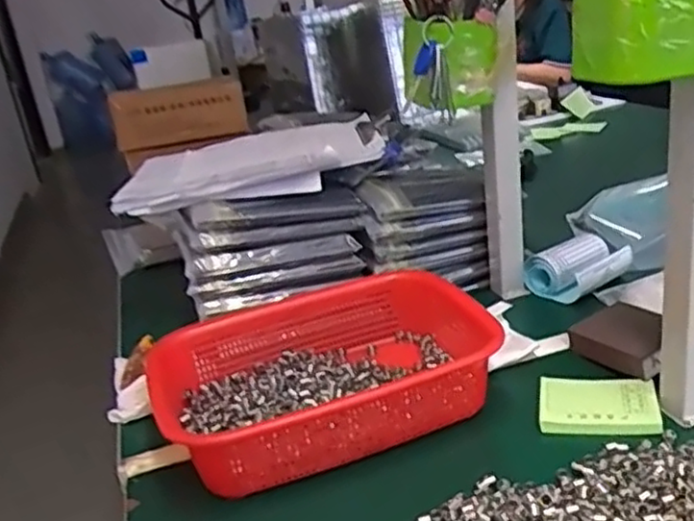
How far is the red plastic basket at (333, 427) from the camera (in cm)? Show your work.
Opposite edges: (156, 425), (504, 332)
True size ~ 31.5 cm
Apparent size = sqrt((504 - 156)**2 + (425 - 332)**2) = 360 px
Focal length ~ 720 px
Distance = focal length * true size / apparent size = 720 * 31.5 / 360 = 63.0 cm
